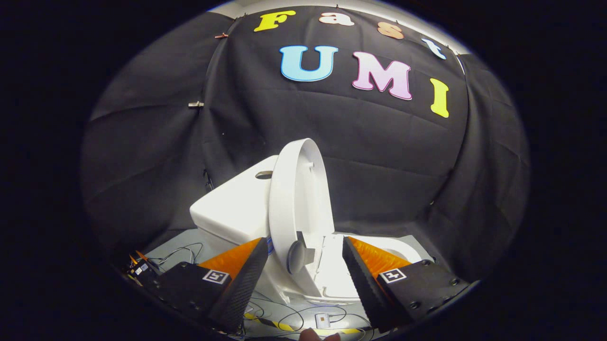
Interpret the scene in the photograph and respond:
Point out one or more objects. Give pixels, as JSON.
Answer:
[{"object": "flush button", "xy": [264, 174]}, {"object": "small white box", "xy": [323, 322]}, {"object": "yellow-and-black striped strip", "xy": [280, 326]}, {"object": "grey hinge cap", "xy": [296, 256]}, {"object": "seat", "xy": [403, 246]}, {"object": "tank", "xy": [234, 208]}]

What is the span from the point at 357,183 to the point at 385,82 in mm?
676

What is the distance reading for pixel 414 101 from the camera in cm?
59.9

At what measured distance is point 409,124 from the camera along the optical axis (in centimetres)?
66.0

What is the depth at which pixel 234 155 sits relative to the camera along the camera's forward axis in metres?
0.90

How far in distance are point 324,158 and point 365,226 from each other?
63.7cm

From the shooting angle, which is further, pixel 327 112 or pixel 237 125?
pixel 237 125

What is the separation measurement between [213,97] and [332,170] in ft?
3.04

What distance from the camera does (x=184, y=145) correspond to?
0.74m

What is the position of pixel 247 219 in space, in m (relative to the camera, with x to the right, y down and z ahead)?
(-0.066, 0.053, 0.155)

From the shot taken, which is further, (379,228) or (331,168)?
(379,228)

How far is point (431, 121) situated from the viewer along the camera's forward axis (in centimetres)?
62.2

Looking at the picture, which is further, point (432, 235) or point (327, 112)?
point (432, 235)

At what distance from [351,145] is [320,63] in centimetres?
55.1

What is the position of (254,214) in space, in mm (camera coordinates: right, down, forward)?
(-61, 49, 166)

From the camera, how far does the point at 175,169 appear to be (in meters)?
0.73

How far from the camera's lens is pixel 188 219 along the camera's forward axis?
82.6cm

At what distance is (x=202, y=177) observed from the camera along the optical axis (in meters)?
0.93
